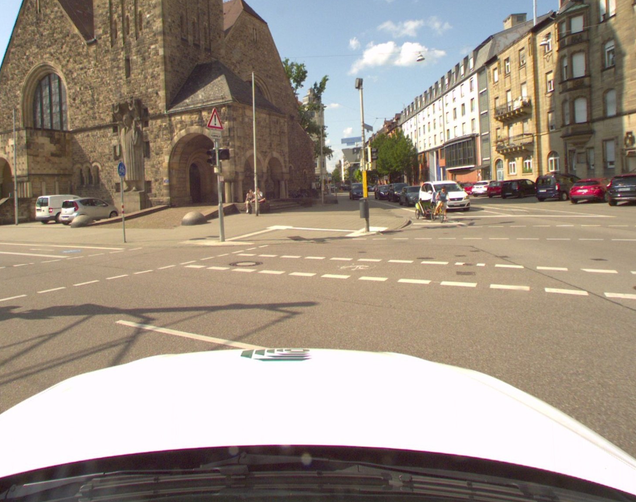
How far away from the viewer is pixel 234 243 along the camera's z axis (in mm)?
13494

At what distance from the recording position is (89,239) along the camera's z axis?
15677mm

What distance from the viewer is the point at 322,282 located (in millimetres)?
7374

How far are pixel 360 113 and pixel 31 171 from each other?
83.3ft

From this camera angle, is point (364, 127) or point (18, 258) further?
point (364, 127)

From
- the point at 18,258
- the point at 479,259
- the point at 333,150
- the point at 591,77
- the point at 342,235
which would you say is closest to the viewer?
the point at 479,259

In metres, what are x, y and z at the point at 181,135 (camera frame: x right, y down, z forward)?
(-9.00, -7.41, 25.99)

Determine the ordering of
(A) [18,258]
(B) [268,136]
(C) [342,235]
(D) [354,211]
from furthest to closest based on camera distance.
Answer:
(B) [268,136] → (D) [354,211] → (C) [342,235] → (A) [18,258]

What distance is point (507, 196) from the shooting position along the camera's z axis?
122 ft

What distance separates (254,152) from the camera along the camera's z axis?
1037 inches

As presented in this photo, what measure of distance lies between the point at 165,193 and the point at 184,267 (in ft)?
65.8

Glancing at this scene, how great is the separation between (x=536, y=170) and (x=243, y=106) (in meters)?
31.6

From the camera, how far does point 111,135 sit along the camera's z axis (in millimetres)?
28577

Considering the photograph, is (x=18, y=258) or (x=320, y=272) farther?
(x=18, y=258)

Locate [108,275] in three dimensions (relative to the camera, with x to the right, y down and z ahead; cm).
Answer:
(-425, 50, 822)

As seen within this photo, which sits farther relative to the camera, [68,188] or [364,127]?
[68,188]

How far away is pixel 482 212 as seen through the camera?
72.6 ft

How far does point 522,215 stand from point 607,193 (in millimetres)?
10080

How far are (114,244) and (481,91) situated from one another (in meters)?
54.1

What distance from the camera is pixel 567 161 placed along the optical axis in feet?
127

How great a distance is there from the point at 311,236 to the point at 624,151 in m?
28.6

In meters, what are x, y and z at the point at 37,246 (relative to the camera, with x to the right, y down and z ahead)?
(-10.02, -0.11, 14.10)

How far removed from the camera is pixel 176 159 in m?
27.1
